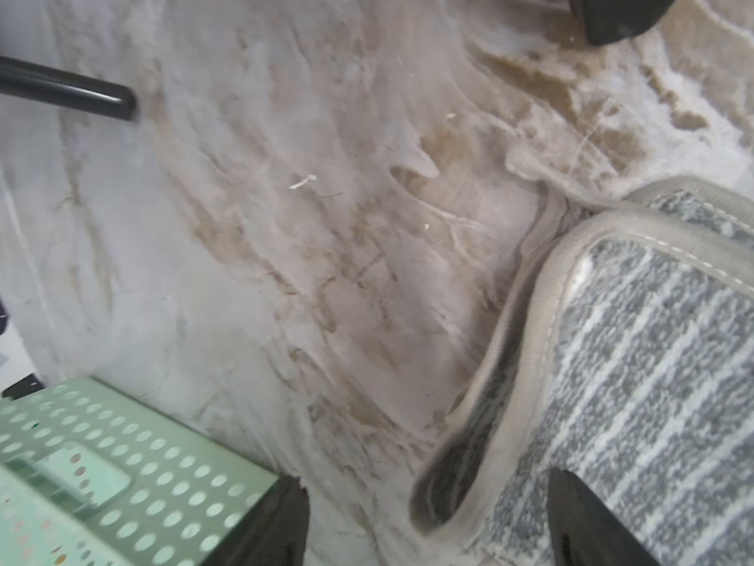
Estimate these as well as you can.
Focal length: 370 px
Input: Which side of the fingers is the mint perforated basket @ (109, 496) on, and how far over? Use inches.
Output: left 7
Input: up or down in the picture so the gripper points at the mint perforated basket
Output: down
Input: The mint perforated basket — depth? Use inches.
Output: 8
